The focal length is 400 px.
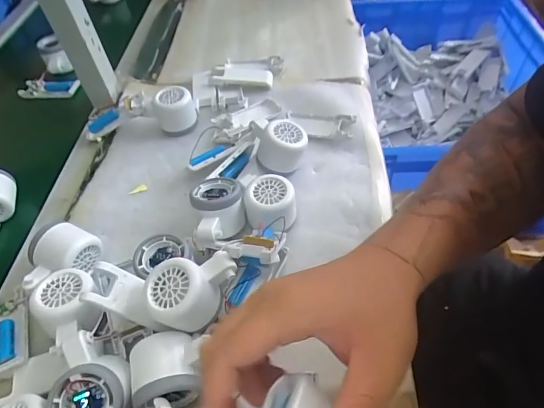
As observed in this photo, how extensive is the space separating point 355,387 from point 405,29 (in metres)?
0.993

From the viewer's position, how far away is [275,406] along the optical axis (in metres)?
0.222

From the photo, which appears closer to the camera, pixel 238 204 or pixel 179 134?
pixel 238 204

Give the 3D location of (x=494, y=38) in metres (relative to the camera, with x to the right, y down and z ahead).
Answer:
(0.522, -0.388, 0.935)

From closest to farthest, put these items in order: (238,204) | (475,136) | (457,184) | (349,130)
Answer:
(457,184)
(475,136)
(238,204)
(349,130)

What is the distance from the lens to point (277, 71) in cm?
68.7

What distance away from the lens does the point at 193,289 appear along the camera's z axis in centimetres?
34.3

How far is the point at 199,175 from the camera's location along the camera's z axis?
0.525m

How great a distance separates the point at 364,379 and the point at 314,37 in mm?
715

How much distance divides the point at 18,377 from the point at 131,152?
0.313 m

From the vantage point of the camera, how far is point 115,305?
35.8cm

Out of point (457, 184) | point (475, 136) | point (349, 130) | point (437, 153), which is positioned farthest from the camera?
point (437, 153)

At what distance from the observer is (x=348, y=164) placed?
53.6 centimetres

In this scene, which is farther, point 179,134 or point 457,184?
point 179,134

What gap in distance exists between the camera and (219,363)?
217 mm

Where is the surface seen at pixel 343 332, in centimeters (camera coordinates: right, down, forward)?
(3.8, 6.9, 21.6)

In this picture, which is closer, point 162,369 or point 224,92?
point 162,369

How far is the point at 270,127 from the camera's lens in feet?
1.652

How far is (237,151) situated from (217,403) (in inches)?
13.72

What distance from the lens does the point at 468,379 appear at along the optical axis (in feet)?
1.272

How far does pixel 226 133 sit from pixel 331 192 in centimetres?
17.5

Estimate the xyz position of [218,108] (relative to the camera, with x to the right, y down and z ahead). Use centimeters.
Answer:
(-8.2, -14.6, 61.3)

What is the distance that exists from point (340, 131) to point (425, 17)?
2.070ft
